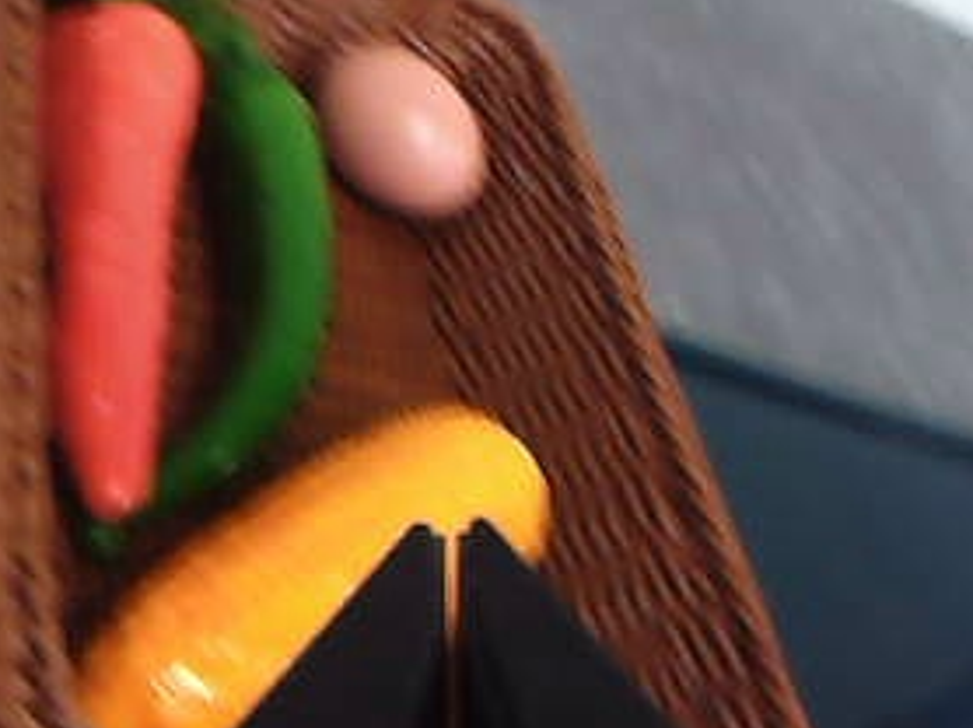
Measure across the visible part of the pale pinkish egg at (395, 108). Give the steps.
Actual span ~ 5.5 cm
Opposite edges: (375, 46), (433, 219)
Apparent span = sqrt((433 - 375)**2 + (219 - 46)**2) = 182 px
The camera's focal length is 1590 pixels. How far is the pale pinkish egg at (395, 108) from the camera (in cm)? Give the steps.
Depth = focal length * actual span / apparent span = 1590 * 5.5 / 182 = 48.0 cm
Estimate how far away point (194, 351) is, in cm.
40.1
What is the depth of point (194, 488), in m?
0.354
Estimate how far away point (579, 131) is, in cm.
49.6
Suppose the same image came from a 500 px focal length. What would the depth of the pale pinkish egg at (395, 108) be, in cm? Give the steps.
Depth = focal length * actual span / apparent span = 500 * 5.5 / 182 = 15.1 cm
